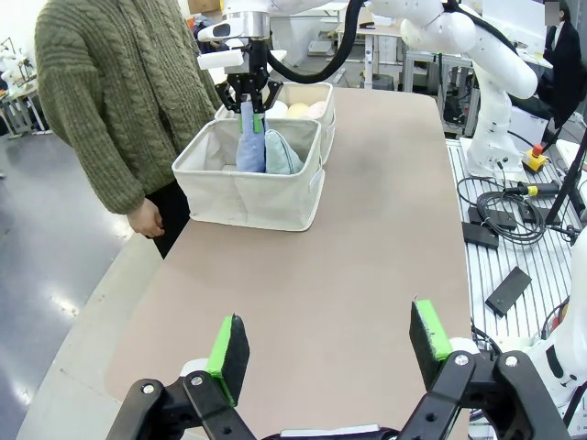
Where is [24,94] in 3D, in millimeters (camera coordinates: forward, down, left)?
(3216, -1753, 3628)

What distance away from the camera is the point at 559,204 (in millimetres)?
642

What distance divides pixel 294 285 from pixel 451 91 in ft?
9.307

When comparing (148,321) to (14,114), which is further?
(14,114)

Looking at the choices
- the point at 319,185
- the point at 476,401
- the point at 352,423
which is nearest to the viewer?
the point at 476,401

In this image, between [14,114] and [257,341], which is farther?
[14,114]

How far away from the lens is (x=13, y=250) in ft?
6.785

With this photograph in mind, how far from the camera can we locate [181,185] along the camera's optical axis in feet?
2.155

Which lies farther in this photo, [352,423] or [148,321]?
[148,321]

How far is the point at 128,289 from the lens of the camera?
169.7 centimetres

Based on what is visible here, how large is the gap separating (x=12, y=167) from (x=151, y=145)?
13.433ft

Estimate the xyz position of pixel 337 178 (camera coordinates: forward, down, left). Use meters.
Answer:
(0.789, -0.109, -0.111)

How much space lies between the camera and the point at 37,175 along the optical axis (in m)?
2.872

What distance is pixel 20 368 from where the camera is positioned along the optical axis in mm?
1342

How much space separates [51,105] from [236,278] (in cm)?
53.0

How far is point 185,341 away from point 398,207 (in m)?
0.509

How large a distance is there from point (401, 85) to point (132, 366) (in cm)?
338.7

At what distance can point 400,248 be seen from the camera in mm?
622

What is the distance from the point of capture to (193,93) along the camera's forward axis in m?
0.830

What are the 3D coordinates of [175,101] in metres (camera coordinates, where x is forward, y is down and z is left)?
(0.768, -0.309, 0.292)

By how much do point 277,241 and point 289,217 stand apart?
0.054 metres

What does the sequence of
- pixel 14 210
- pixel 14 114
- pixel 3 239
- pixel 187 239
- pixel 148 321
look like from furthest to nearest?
pixel 14 114 → pixel 14 210 → pixel 3 239 → pixel 187 239 → pixel 148 321

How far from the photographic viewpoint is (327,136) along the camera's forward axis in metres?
0.828
